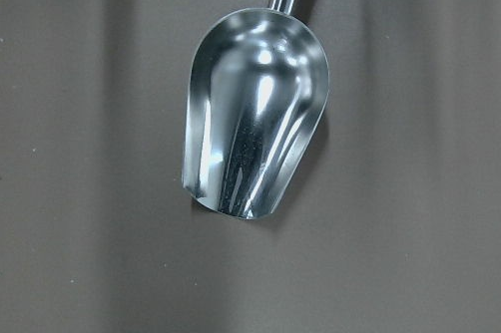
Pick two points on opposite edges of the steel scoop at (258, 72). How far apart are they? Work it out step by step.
Real size ≈ 9.4 cm
Edges: (194, 62), (328, 84)
Size in the image = √((328 − 194)² + (84 − 62)²) = 136 px
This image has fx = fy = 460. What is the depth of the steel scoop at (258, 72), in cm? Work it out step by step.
Distance from the camera = focal length × real size / size in the image = 460 × 9.4 / 136 = 31.8 cm
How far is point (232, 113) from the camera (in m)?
0.326
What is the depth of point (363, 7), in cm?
36.7
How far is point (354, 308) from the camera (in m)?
0.344
